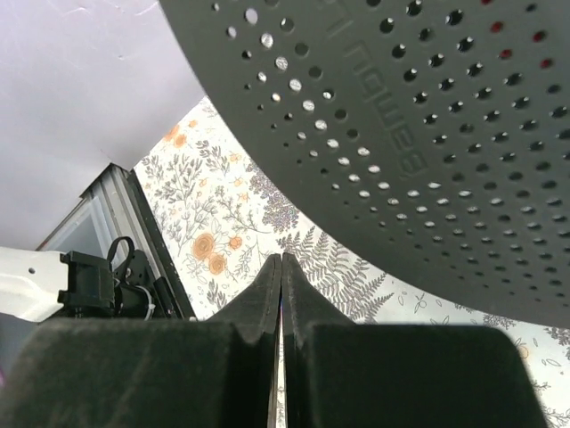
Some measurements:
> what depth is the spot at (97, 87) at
576mm
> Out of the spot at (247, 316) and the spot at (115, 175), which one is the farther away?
the spot at (115, 175)
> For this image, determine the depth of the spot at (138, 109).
636mm
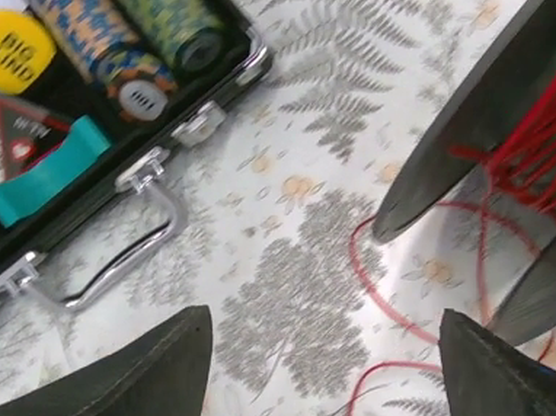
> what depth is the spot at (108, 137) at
352mm
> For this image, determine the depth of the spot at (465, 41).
336mm
